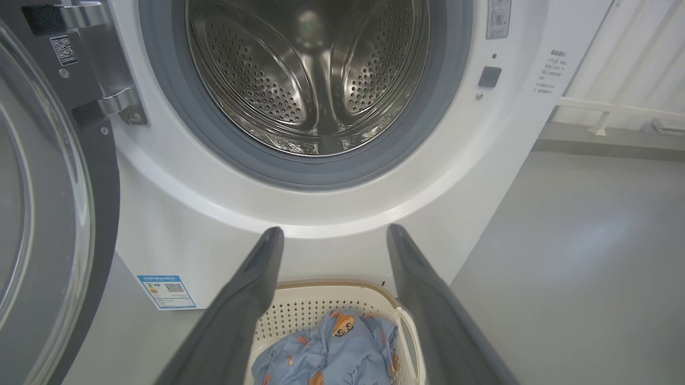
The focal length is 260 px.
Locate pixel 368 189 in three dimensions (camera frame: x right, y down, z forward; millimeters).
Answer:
(38, 3, 376)

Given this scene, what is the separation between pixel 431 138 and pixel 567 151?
133.5 centimetres

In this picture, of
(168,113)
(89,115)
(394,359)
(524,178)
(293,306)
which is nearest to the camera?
(89,115)

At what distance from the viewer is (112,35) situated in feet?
0.72

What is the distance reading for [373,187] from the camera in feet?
1.23

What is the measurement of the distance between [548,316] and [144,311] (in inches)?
32.18

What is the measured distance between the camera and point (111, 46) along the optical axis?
0.22 metres

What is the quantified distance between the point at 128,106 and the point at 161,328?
1.343ft

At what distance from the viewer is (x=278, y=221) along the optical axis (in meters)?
0.39

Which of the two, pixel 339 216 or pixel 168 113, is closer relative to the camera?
pixel 168 113

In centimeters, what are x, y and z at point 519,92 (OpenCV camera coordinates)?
(20.1, -10.8, 29.4)

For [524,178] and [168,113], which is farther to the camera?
[524,178]

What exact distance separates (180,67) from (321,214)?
245 millimetres

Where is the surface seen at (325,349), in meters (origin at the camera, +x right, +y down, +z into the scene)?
(-0.024, 0.236, 0.382)

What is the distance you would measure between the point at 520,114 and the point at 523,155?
0.212 ft

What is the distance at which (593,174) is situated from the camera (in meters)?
1.10

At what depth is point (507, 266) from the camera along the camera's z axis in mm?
657

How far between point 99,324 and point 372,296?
495 mm

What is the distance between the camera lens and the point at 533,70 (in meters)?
0.28

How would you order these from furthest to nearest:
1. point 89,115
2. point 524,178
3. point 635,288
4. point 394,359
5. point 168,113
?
point 524,178 → point 635,288 → point 394,359 → point 168,113 → point 89,115

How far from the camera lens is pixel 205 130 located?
292 millimetres

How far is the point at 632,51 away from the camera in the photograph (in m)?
1.07

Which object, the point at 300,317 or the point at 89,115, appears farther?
the point at 300,317
